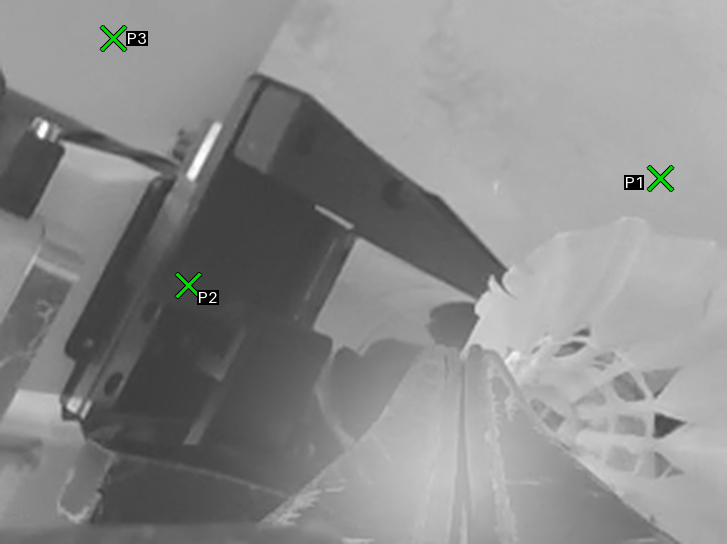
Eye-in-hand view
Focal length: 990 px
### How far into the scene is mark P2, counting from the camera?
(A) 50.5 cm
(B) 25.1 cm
B

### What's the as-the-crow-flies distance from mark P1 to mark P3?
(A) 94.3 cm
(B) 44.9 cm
B

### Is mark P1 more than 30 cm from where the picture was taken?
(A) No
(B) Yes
B

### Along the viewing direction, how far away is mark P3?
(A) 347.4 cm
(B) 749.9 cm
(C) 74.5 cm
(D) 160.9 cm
C

